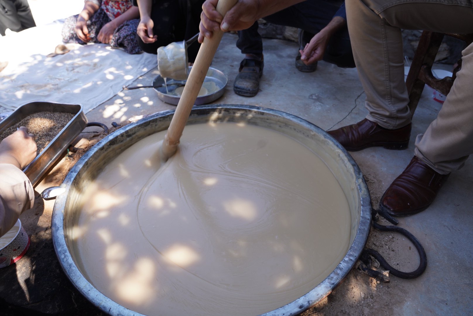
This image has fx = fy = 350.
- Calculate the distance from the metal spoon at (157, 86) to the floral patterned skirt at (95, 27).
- ~0.90 meters
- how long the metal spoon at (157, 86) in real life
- ~0.29 meters
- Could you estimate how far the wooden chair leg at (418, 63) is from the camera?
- ~1.24 meters
